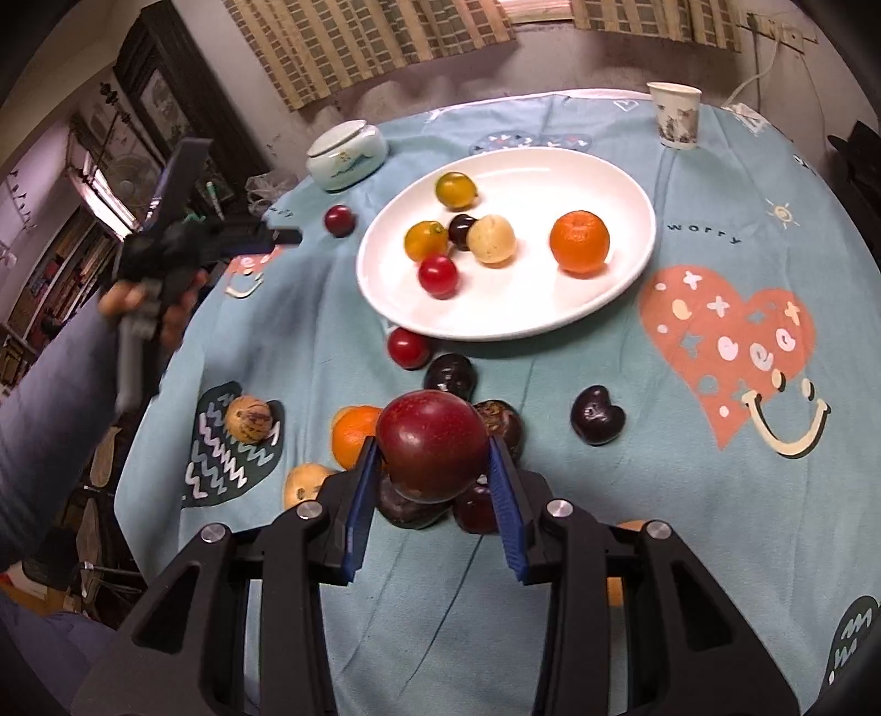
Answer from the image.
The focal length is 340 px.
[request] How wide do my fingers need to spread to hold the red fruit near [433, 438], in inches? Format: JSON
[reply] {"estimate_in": 1.4}
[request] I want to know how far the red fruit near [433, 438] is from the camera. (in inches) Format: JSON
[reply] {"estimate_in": 4.0}
